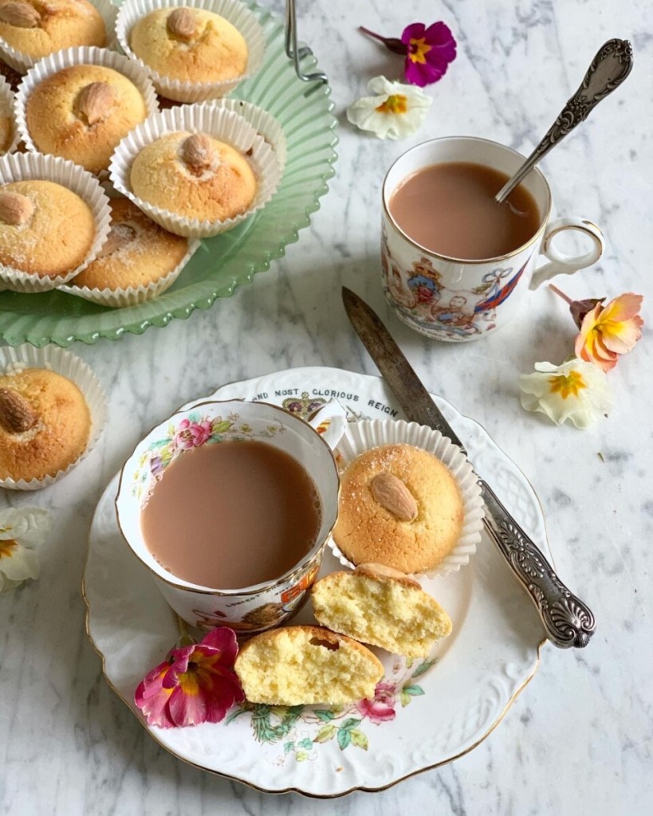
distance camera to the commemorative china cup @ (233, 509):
18.4 in.
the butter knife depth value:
19.3 in.
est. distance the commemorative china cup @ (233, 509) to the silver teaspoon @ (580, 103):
8.4 in.
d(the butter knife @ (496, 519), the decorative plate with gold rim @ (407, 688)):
2.9 in.
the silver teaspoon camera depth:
20.2 in.
